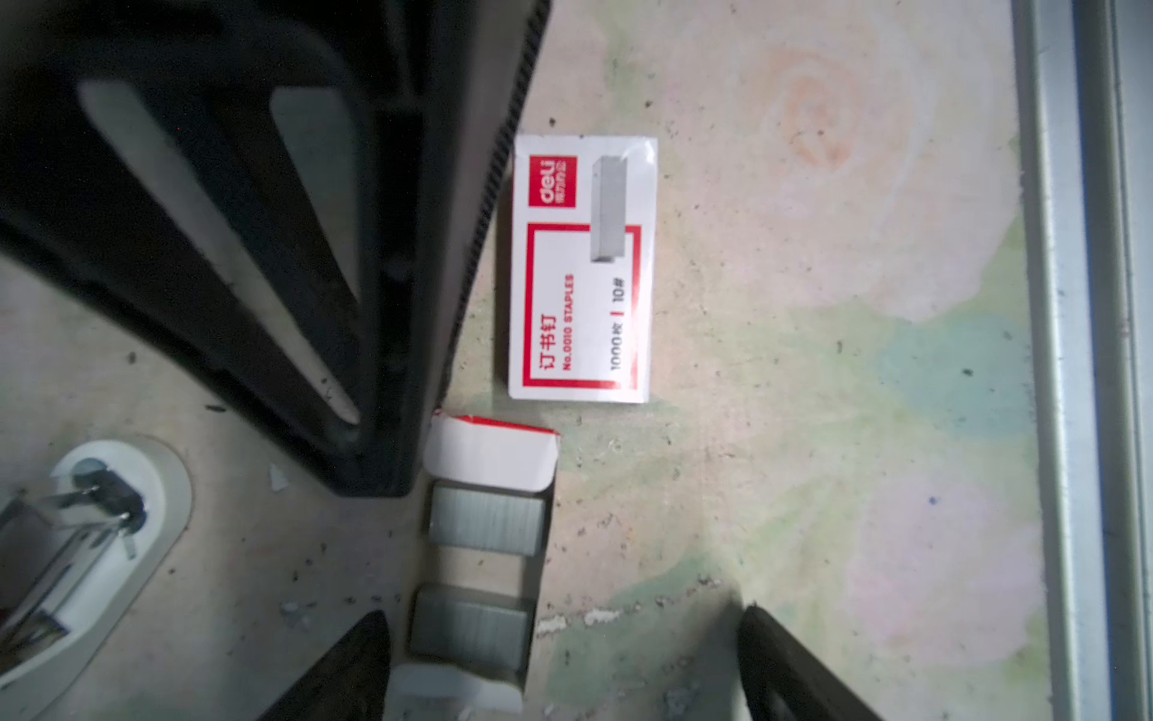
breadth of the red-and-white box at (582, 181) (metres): 0.03
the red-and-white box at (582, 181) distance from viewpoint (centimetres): 8
